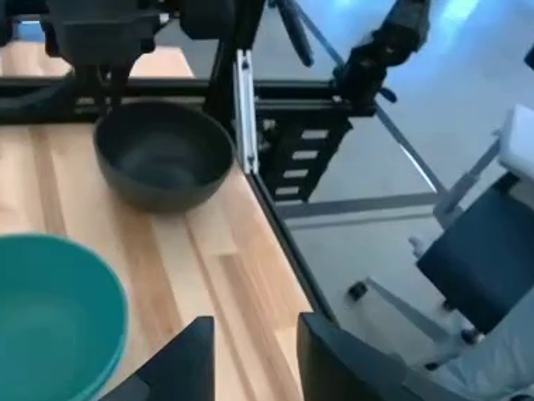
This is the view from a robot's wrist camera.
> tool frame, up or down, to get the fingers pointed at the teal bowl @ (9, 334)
Down.
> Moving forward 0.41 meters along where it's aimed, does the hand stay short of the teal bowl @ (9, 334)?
No.
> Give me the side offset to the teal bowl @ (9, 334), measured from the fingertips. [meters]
0.178 meters left.
